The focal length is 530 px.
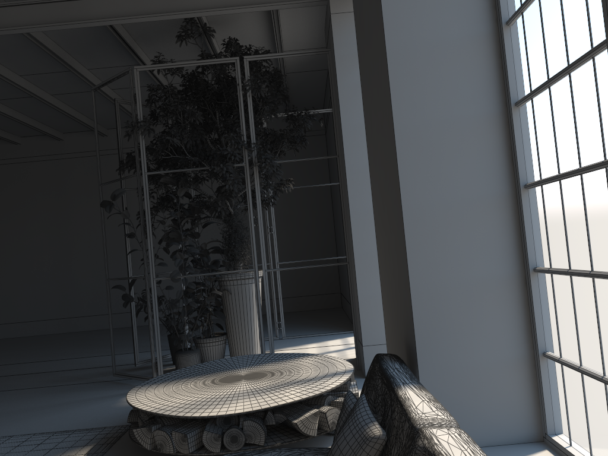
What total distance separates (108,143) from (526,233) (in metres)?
10.7

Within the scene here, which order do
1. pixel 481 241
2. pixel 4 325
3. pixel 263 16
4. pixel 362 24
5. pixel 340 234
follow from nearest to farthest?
pixel 481 241
pixel 362 24
pixel 263 16
pixel 340 234
pixel 4 325

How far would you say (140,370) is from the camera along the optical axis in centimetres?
653

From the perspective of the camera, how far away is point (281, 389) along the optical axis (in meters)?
3.54

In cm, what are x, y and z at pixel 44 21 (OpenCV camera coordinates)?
(-271, -216, 550)

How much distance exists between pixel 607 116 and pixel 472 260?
0.89 meters

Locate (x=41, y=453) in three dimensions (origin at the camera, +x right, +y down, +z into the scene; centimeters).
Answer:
(-189, 163, 380)

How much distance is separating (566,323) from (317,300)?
9.29 m

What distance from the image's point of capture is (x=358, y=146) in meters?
5.19

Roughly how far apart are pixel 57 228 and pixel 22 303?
5.82 feet

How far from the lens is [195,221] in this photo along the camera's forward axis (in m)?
6.68

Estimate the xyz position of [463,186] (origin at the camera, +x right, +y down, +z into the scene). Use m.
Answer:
(0.74, -0.19, 2.45)

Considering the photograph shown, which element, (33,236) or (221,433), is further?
(33,236)

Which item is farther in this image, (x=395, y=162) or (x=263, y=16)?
(x=263, y=16)

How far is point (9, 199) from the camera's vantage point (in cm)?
1144

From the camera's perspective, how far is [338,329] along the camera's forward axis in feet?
27.2

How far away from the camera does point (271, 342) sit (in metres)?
5.49

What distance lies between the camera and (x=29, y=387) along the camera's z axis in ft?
20.1

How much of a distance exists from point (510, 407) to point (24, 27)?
570 cm

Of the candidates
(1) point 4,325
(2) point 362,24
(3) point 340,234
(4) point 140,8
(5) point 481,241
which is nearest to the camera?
(5) point 481,241

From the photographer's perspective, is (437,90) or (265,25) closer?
(437,90)

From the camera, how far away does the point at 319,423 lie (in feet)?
11.1

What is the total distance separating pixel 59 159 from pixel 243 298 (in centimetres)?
736
